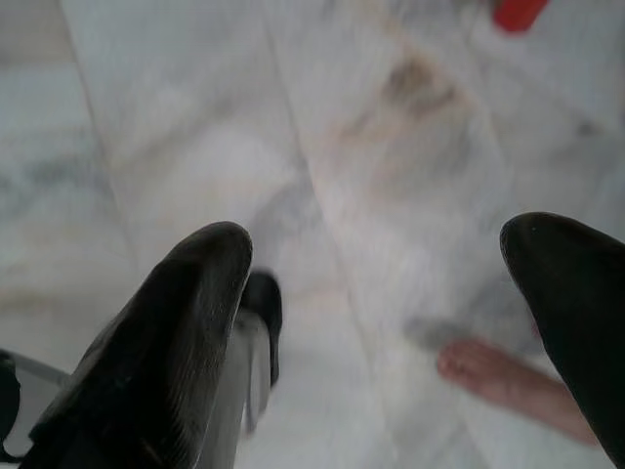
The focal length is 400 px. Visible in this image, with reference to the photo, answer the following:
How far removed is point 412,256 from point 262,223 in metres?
0.248

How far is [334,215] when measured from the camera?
63.7cm

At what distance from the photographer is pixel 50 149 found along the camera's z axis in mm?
641

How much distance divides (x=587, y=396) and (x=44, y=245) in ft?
2.434

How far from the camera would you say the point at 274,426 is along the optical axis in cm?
61.8

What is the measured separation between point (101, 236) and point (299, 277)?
12.88 inches

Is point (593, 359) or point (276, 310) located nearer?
point (593, 359)

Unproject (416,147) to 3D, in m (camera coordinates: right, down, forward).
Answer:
(0.167, -0.139, 0.643)

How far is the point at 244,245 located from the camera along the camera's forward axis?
0.102 m

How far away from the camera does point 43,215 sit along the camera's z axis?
0.635m

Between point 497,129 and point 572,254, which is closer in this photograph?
point 572,254

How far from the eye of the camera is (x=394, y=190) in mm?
639

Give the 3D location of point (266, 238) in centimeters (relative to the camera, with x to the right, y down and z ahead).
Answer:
(-7.7, 1.1, 63.5)

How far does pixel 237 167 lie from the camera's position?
0.640 m

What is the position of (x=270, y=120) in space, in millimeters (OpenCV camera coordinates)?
(-72, -182, 645)

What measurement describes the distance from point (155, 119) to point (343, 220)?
13.74 inches

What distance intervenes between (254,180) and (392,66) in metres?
0.295

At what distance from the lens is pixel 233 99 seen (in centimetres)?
64.6

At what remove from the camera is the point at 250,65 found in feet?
2.131

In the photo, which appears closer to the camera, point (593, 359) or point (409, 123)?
point (593, 359)

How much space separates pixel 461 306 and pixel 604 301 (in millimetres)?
601
